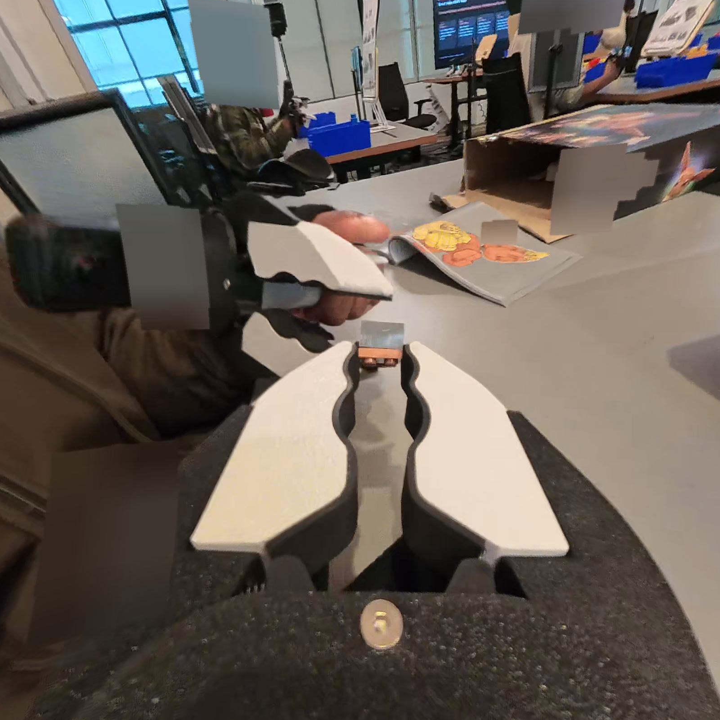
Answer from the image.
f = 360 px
Estimate depth: the grey bench located at x=605, y=359. Round it. 25 centimetres
What's the camera depth reading for the cardboard box located at x=511, y=172? Round it. 61 centimetres
Report the depth value at the point at x=98, y=60. Round it. 439 centimetres
Would the point at x=104, y=299 be farther from the viewpoint than the point at x=595, y=99? no
